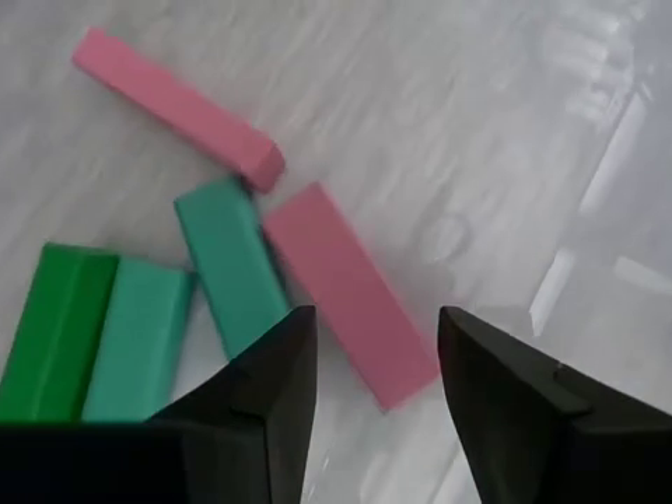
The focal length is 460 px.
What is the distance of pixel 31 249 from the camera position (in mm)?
175

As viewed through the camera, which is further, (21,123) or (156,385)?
(21,123)

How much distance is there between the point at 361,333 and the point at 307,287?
0.075ft

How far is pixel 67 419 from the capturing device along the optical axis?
145mm

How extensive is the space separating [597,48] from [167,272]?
17.0 cm

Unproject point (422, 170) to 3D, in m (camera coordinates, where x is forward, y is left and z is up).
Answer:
(0.165, -0.031, 0.029)

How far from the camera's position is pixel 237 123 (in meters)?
0.146

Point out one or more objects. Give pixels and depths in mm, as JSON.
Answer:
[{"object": "pink block", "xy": [350, 293], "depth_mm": 146}, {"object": "pale teal block", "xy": [142, 336], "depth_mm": 151}, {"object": "green block", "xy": [58, 329], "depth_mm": 143}]

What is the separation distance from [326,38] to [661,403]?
0.174 m

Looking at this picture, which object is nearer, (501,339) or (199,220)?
(501,339)

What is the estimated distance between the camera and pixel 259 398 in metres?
0.064

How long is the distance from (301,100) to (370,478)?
5.46 inches

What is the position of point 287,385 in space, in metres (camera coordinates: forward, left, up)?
(0.071, 0.008, -0.021)

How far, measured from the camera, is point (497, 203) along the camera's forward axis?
162 mm

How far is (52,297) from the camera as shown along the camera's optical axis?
0.145 m

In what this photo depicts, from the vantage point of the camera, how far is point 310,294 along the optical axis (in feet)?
0.522

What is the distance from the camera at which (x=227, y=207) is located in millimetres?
152

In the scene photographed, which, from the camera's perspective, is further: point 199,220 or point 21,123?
point 21,123
